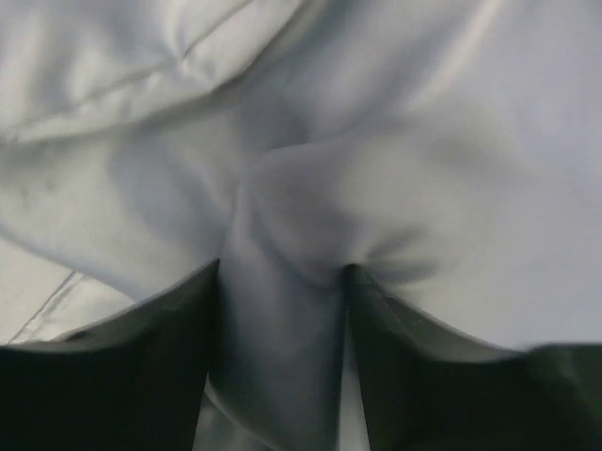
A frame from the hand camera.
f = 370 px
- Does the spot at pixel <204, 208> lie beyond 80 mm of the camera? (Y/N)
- Y
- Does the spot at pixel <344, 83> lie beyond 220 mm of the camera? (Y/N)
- N
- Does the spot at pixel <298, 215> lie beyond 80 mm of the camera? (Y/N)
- Y
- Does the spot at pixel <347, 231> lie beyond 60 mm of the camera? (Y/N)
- Y
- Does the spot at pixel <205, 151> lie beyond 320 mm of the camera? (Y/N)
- N
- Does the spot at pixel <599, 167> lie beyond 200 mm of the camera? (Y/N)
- N
